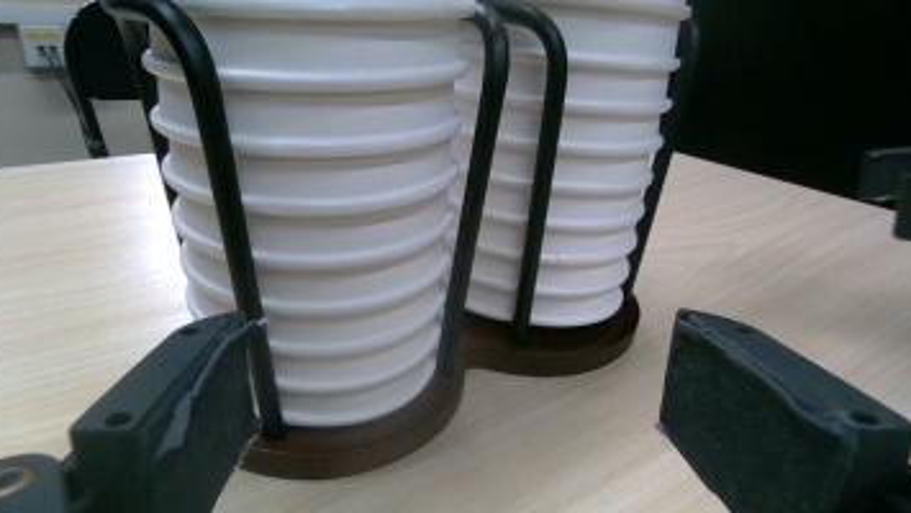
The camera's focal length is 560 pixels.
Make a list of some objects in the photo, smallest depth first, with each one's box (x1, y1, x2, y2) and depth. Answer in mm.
- white cup stack: [144, 0, 475, 428], 130 mm
- black metal cup holder: [100, 0, 639, 480], 168 mm
- white cup stack: [457, 0, 690, 328], 178 mm
- black chair: [64, 0, 167, 162], 891 mm
- white wall socket: [18, 26, 64, 69], 1169 mm

